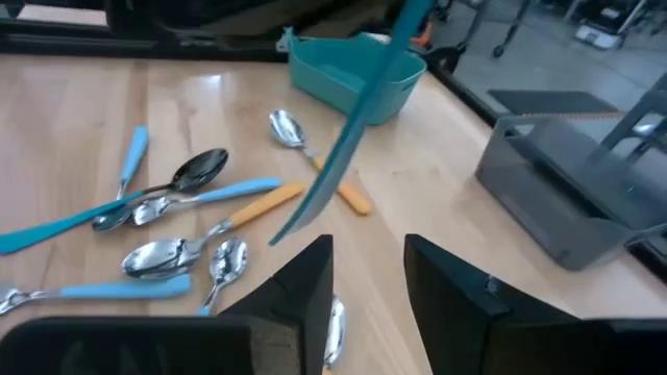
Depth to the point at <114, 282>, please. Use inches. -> about 10.1 in
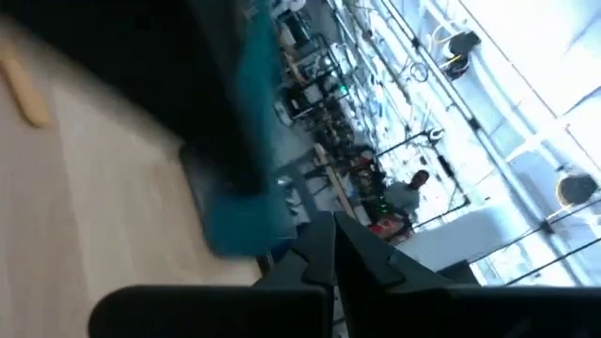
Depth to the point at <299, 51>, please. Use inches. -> about 171.2 in
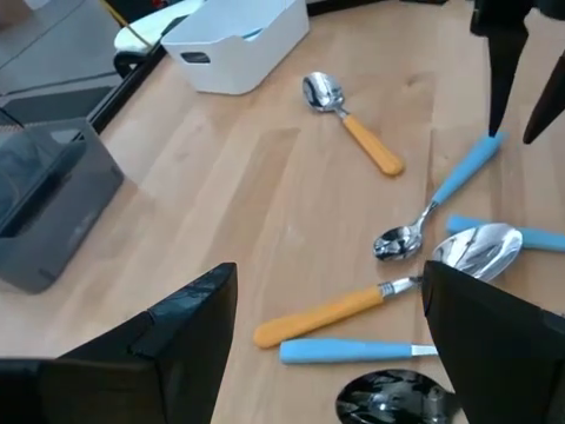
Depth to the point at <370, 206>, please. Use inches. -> about 12.7 in
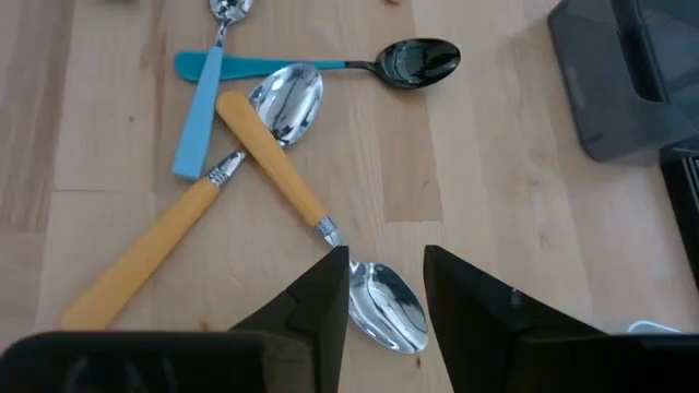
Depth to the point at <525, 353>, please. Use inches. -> about 2.1 in
